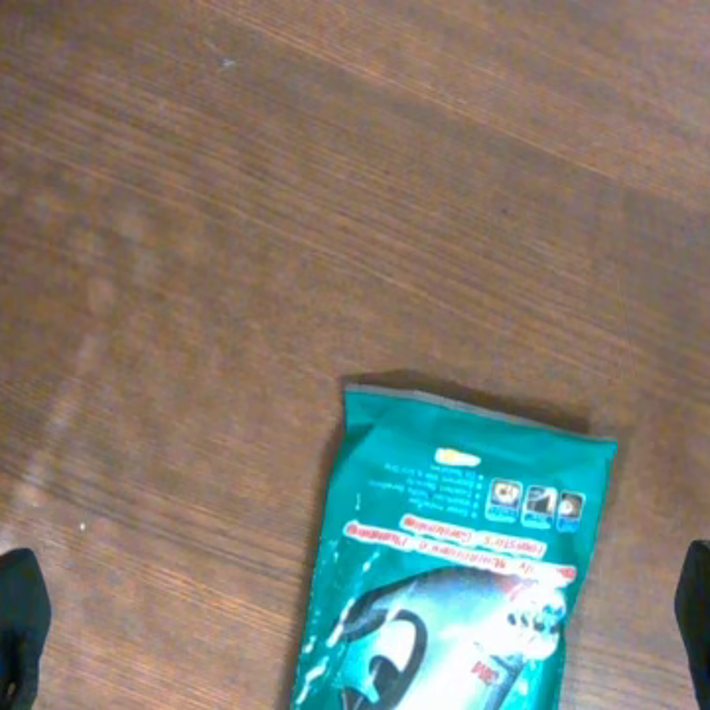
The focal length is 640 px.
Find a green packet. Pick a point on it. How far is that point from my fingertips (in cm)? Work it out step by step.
Where the fingertips would meet: at (360, 582), depth ≈ 9.5 cm
Green packet: at (468, 486), depth ≈ 31.3 cm
Ahead = object depth − fingertip depth = 31.3 − 9.5 = 21.8 cm
Right of the fingertips ≈ 5.0 cm
Down from the fingertips ≈ 3.0 cm
Total distance = √(ahead² + right² + down²) = √(21.8² + 5.0² + 3.0²) = 22.6 cm
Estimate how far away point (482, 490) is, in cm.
31.3
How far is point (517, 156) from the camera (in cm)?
35.5
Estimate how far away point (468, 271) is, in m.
0.35
